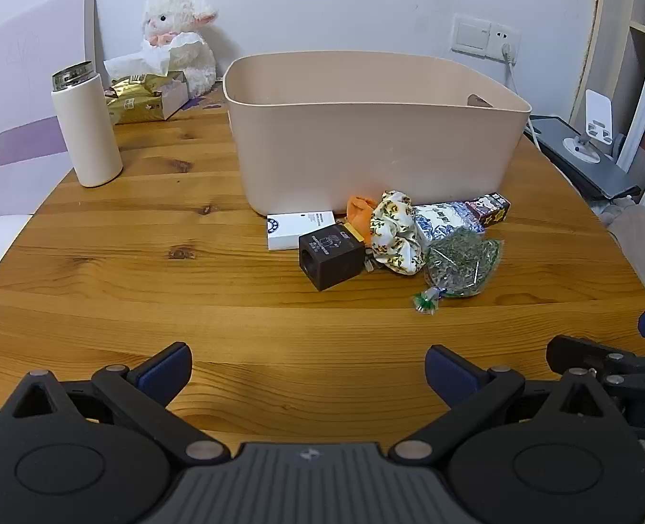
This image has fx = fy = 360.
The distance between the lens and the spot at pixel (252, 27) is 599mm.
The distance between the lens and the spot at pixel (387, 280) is 277mm.
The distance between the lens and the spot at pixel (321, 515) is 44mm.
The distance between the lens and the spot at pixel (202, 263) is 284mm.
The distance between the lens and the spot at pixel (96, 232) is 310mm.
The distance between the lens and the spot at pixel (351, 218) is 283mm.
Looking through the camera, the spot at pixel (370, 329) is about 243mm away.
